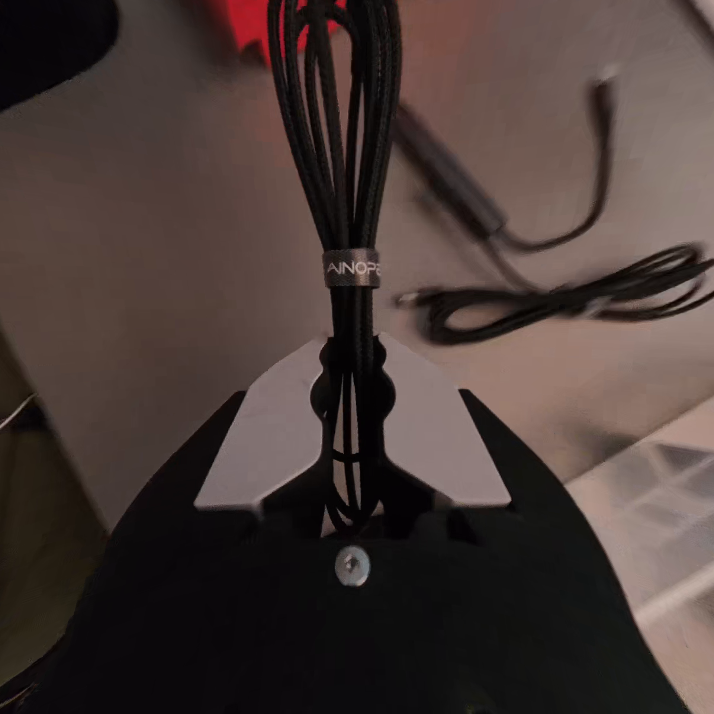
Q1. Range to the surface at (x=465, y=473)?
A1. 7.0 cm.

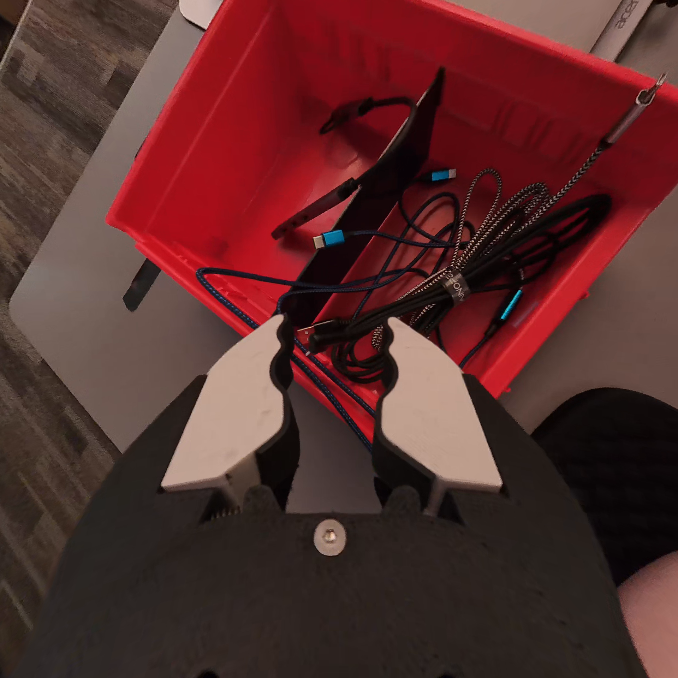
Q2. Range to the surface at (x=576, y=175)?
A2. 16.0 cm.

